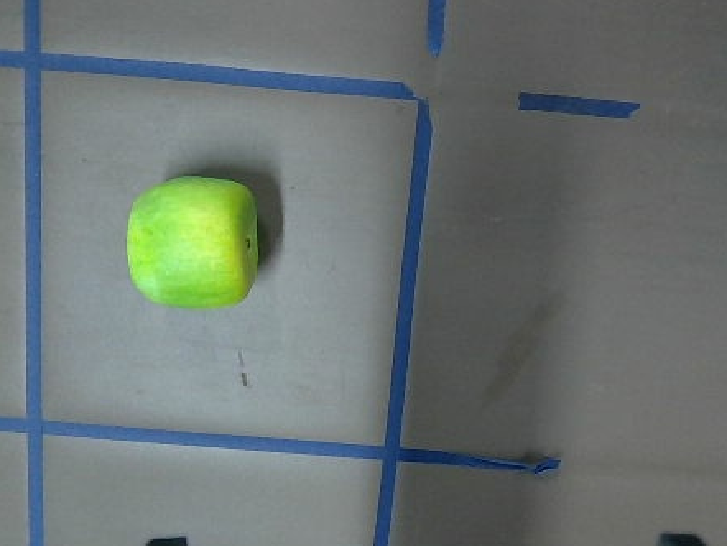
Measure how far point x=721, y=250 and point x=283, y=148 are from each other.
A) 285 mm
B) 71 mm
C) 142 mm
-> A)
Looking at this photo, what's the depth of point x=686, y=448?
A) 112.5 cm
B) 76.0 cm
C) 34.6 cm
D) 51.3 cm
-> D)
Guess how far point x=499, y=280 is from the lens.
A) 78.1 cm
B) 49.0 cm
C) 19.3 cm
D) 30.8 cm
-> B)
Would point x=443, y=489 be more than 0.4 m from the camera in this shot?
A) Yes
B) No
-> A)
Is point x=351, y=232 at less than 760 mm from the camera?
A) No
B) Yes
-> B)
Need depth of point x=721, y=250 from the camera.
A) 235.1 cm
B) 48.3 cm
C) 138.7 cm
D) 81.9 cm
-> B)
